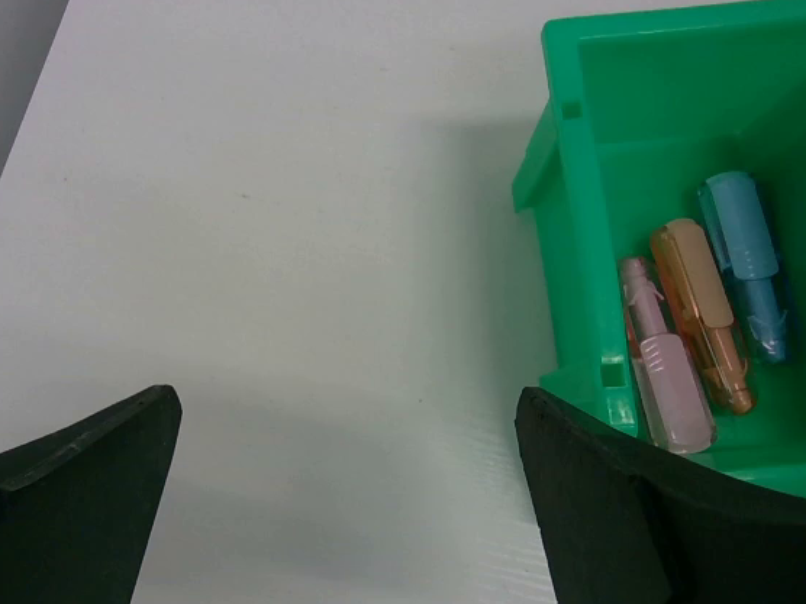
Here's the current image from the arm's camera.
- How far is the green bin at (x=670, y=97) beyond where the jaws currently end, along the gripper axis? Use inches.
- The fingertips would come level with the green bin after a forward move of 5.5in.
- distance from fingertips to the yellow pen? Use inches.
- The gap from the gripper tips to the yellow pen is around 6.6in.
- Does the end effector need a leftward or rightward shift to align with the green bin?
- For alignment with the green bin, the direction of travel is right.
